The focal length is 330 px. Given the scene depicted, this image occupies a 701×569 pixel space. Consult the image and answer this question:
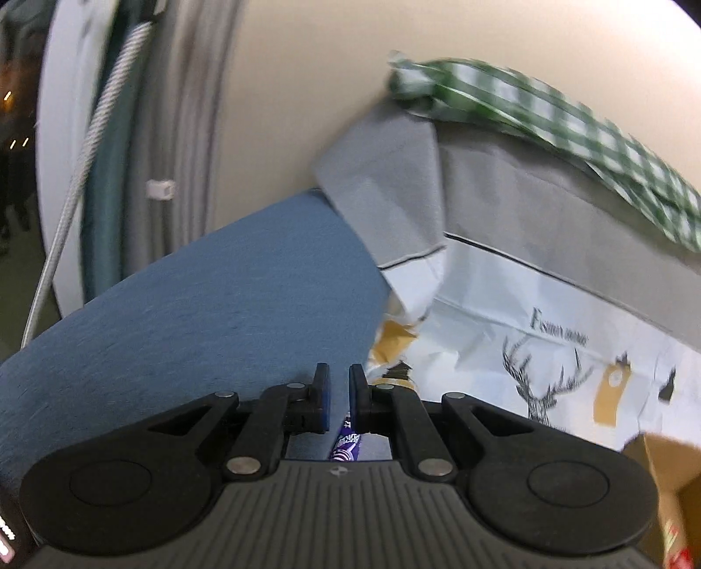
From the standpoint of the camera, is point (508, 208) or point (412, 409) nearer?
point (412, 409)

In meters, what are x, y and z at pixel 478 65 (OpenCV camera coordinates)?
(0.191, -0.318, 0.343)

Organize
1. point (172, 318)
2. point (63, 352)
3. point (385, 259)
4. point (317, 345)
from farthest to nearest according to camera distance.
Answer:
1. point (385, 259)
2. point (317, 345)
3. point (172, 318)
4. point (63, 352)

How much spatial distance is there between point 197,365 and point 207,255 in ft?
0.343

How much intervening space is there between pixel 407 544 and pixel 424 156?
0.401 m

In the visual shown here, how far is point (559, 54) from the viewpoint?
386 mm

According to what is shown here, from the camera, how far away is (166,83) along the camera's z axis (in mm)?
365

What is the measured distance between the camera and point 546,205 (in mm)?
379

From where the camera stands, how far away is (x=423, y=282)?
35.1cm

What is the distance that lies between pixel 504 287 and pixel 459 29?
491 mm

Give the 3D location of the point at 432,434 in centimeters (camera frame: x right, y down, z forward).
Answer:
(2.2, 3.5, 7.3)

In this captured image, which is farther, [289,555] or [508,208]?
[508,208]

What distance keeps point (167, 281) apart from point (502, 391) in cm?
43.2

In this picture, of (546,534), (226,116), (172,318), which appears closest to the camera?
(546,534)

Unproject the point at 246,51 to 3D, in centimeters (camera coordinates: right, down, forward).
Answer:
(-21.4, -54.8, 56.5)

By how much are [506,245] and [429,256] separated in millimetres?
126

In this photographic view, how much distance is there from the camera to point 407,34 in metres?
0.468

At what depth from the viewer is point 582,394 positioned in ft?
1.317

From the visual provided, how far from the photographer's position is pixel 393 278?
338mm

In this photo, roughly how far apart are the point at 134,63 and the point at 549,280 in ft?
2.278

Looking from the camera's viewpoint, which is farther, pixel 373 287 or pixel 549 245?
pixel 549 245

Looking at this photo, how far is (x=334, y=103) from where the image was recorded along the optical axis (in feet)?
1.888

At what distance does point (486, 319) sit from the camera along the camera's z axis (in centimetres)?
41.9
